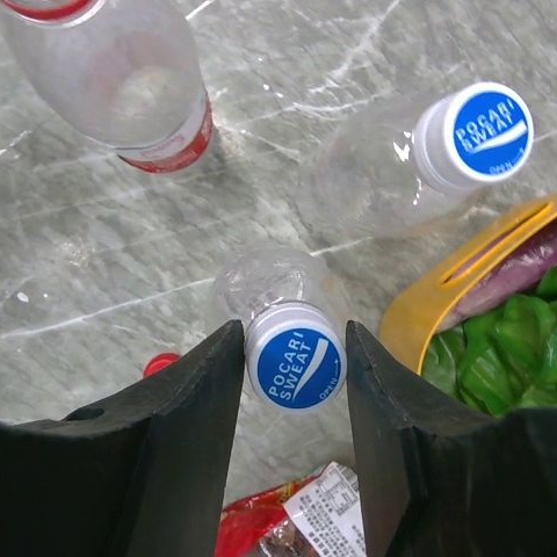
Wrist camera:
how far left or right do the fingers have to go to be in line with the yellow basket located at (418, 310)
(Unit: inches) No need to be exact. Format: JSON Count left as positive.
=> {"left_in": -3}
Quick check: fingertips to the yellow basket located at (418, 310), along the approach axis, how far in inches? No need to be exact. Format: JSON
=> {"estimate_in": 3}
